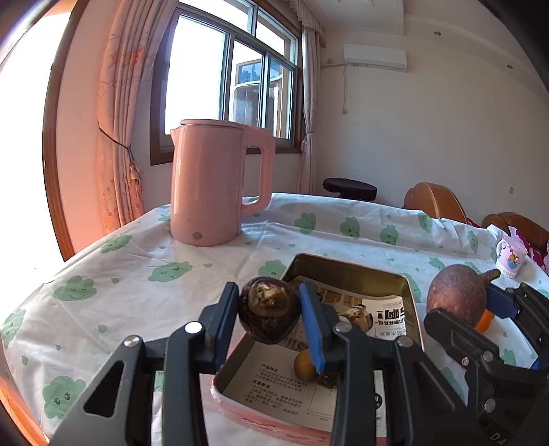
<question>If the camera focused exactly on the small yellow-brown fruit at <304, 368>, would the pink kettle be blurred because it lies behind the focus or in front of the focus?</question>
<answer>Behind the focus.</answer>
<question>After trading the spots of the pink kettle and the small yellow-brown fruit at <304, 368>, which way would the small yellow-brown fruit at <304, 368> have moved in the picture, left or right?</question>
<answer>Left.</answer>
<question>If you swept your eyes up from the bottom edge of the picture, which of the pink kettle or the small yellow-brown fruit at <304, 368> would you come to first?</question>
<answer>The small yellow-brown fruit.</answer>
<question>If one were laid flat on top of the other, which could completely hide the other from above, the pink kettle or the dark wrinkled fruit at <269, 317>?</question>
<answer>The pink kettle.</answer>
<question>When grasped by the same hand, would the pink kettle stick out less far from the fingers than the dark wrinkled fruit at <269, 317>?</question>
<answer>No.</answer>
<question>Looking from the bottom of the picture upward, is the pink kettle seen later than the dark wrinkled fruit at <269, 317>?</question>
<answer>Yes.</answer>
